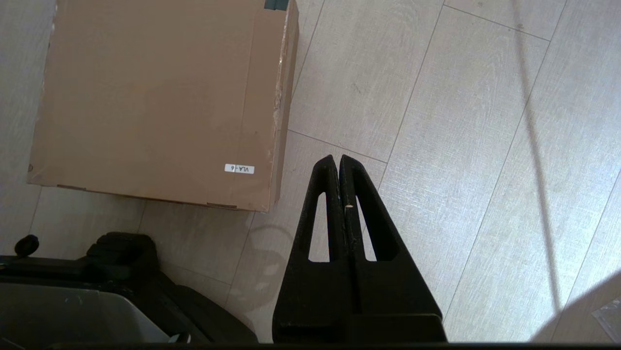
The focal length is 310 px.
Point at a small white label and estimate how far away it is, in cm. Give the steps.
Location: (231, 168)
Edge pixels: (224, 167), (254, 170)
Apparent size = √((254 - 224)² + (170 - 167)²) = 30 px
Physical size ≈ 4.3 cm
Distance from the camera = focal length · physical size / apparent size = 310 · 4.3 / 30 = 44.4 cm
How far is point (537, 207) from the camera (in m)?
0.649
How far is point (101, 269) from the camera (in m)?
0.409
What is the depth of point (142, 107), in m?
0.453
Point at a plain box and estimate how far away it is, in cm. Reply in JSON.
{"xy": [169, 79], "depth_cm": 45.6}
